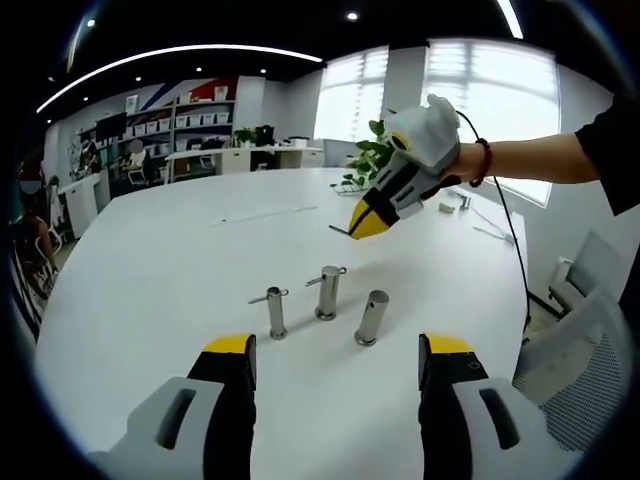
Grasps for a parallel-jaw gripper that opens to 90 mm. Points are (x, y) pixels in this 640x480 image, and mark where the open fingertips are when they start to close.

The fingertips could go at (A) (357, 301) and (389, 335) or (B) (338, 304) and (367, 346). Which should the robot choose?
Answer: A

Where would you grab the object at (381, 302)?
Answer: [[352, 312], [391, 324]]

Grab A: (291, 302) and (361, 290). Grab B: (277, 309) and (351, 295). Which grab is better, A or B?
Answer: A

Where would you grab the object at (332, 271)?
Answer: [[298, 301], [351, 284]]

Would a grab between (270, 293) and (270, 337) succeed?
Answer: Yes

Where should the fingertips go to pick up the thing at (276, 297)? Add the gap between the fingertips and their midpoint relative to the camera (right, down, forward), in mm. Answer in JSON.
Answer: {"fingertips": [[260, 296], [283, 337]], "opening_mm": 59, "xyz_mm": [-60, 70, 192]}

